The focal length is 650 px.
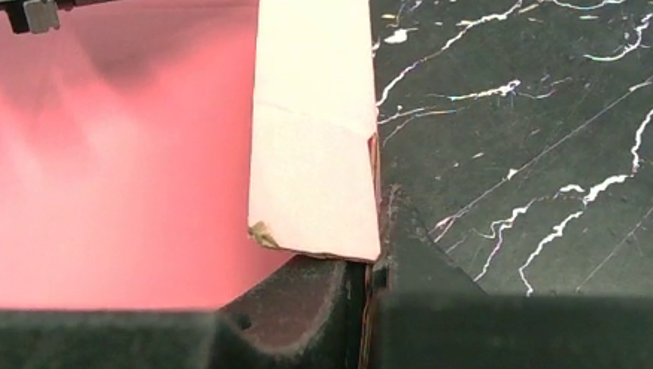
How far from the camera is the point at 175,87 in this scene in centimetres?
22.3

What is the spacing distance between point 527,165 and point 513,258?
0.112 feet

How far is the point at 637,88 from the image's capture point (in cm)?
22.2

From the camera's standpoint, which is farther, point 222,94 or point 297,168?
point 222,94

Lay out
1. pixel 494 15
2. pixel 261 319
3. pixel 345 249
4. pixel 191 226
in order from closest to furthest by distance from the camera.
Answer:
pixel 261 319 → pixel 345 249 → pixel 191 226 → pixel 494 15

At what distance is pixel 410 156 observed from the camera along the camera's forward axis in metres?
0.212

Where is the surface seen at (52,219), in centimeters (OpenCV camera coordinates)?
(-7.8, 1.0, 19.9)

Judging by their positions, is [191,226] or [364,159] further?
[191,226]

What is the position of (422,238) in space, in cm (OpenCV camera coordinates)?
(1.6, 0.9, 10.9)

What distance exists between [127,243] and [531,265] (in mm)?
118

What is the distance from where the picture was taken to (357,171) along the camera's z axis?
11.0 cm

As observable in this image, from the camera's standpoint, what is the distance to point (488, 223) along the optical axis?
0.651 feet

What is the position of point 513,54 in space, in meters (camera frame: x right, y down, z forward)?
(0.070, -0.049, 0.232)

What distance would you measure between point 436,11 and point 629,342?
0.228 metres

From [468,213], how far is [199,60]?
10.7 cm

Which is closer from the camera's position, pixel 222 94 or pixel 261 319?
pixel 261 319

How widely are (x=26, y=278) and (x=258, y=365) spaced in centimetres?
16.5

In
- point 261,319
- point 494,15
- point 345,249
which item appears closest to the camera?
point 261,319

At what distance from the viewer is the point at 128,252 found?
0.192 meters

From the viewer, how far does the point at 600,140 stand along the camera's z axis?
0.212 m

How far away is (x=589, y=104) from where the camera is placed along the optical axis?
0.721 feet

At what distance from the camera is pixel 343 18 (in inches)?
5.12

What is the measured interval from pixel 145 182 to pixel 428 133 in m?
0.091
